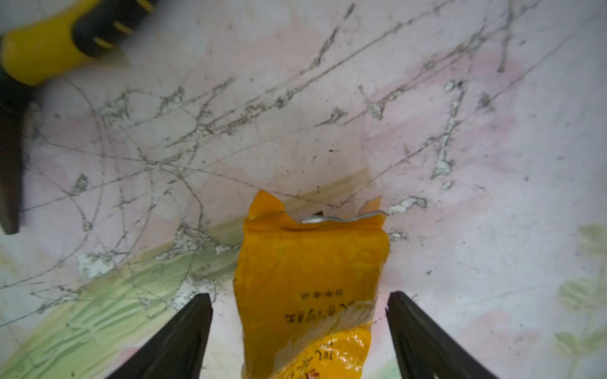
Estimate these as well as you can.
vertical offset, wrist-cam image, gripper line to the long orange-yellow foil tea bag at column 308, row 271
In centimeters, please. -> Up: 2.9 centimeters
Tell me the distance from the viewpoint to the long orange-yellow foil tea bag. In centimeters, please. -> 7.5 centimeters
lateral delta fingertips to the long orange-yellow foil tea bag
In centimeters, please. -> Right: 0.3 centimeters
